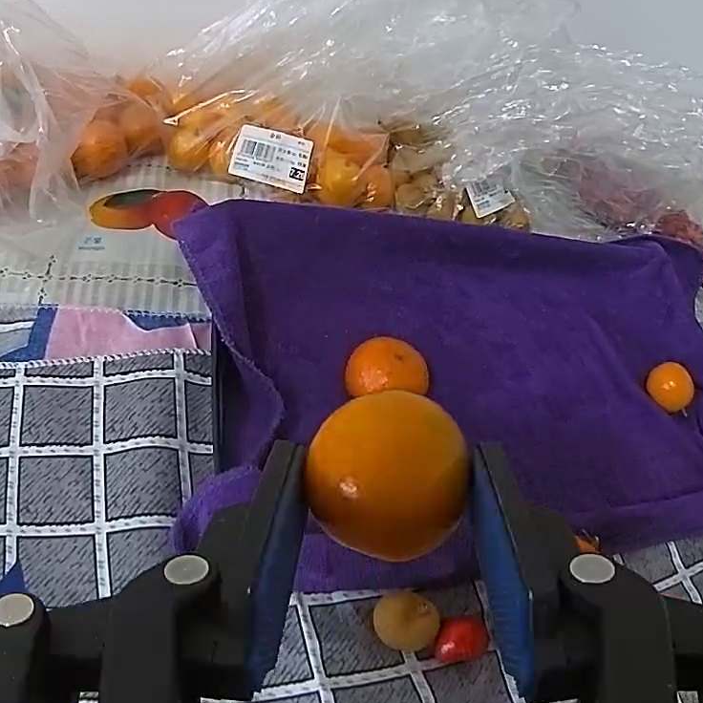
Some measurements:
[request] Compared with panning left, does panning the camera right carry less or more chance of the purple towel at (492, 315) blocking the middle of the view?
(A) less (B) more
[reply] (B) more
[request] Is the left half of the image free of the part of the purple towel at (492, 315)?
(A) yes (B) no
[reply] (A) yes
